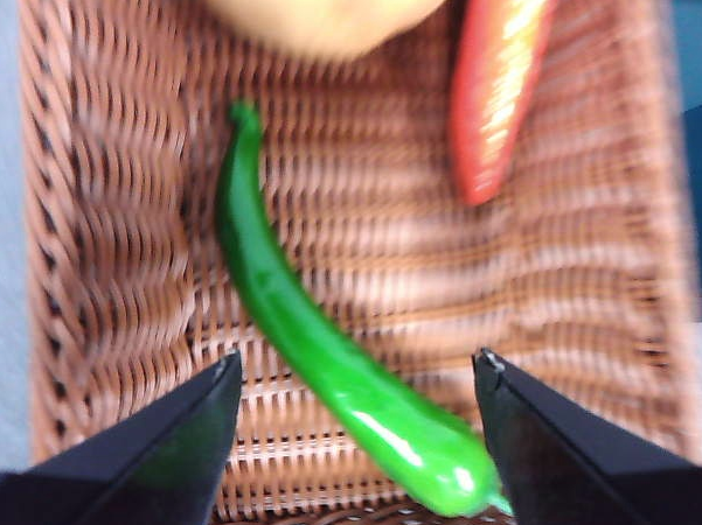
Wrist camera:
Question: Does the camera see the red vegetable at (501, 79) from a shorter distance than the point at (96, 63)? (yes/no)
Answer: no

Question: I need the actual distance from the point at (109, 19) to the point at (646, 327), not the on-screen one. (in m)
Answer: 0.200 meters

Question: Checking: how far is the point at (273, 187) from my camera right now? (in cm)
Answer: The point at (273, 187) sits about 20.8 centimeters away.

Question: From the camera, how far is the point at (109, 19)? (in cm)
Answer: Roughly 16.4 centimeters from the viewpoint.

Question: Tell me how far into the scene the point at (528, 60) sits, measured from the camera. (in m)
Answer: 0.195 meters or so.

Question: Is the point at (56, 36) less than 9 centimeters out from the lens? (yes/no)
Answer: no

